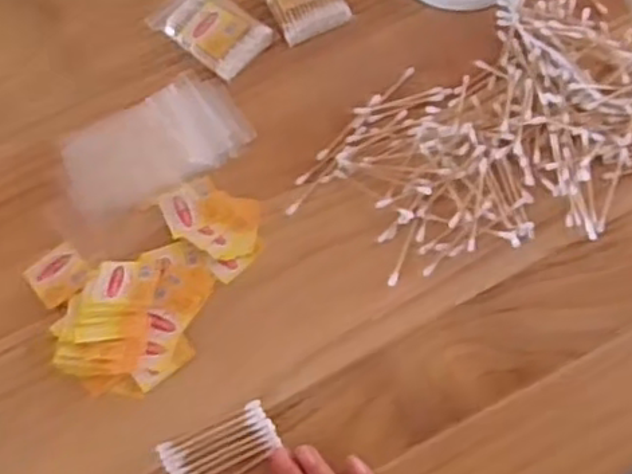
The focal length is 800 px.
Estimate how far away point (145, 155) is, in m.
0.611
